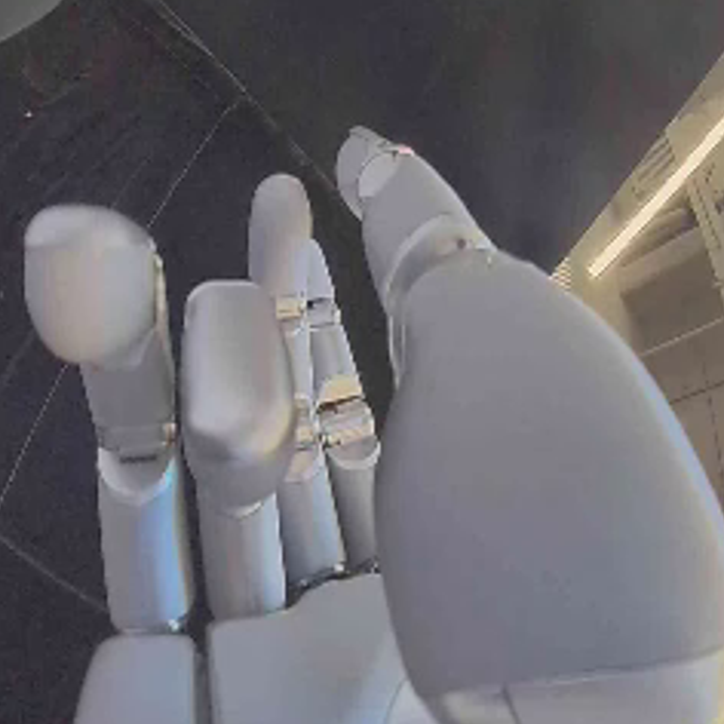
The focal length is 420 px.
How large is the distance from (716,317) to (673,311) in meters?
0.310

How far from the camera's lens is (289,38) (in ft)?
2.502

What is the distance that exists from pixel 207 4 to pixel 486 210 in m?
0.834

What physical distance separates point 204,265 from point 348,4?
1.687ft

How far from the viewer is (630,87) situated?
0.864 m

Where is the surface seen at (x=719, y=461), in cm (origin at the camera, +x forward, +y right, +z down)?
(168.3, 190.1, 47.7)

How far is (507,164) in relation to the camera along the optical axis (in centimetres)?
101.6

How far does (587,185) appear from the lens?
3.519 ft

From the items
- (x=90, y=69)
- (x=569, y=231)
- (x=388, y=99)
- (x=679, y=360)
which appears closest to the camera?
(x=90, y=69)

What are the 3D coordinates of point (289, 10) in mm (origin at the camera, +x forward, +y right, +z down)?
(722, -164, -565)

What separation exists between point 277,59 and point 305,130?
15.5 centimetres

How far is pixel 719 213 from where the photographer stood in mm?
1982

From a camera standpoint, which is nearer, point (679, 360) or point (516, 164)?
point (516, 164)

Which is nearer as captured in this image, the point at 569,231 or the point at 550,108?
the point at 550,108

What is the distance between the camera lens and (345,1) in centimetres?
72.1

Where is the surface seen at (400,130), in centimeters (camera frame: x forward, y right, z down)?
(93.7, 8.5, -44.8)

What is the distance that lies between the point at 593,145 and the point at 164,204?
42.99 inches

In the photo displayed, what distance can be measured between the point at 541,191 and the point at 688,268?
75.53 inches

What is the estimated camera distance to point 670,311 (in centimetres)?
220.2

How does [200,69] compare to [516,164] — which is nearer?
[200,69]

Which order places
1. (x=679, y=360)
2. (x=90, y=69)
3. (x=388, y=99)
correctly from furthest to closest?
(x=679, y=360) → (x=388, y=99) → (x=90, y=69)

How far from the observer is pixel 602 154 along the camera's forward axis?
100.2cm

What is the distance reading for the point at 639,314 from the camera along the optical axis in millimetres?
2397
